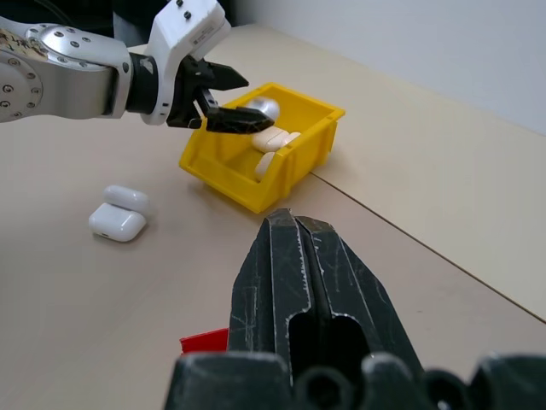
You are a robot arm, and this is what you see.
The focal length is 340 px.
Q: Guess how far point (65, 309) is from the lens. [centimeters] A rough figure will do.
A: 28cm
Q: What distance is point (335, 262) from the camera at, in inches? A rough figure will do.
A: 3in
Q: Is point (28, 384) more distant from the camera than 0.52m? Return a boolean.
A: false
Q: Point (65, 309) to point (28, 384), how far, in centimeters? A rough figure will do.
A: 6cm
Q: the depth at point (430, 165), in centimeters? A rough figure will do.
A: 46cm
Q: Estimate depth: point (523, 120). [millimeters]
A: 535mm
